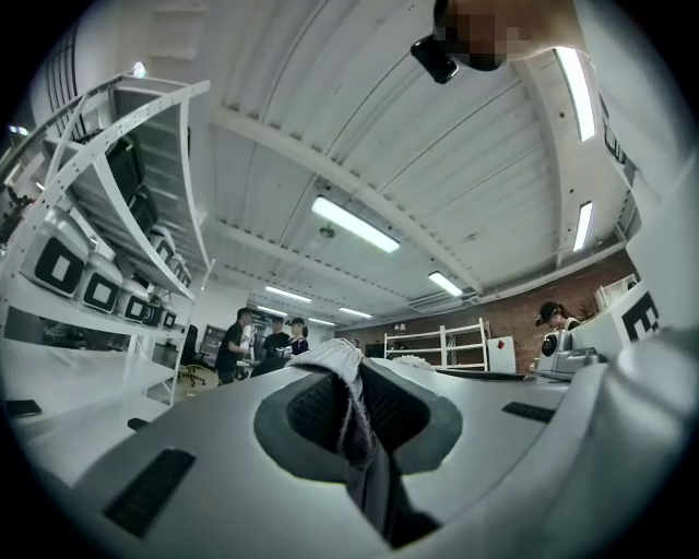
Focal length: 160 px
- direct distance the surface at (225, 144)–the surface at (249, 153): 0.32 metres
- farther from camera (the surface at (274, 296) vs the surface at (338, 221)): the surface at (274, 296)
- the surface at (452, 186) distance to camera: 1.56 metres
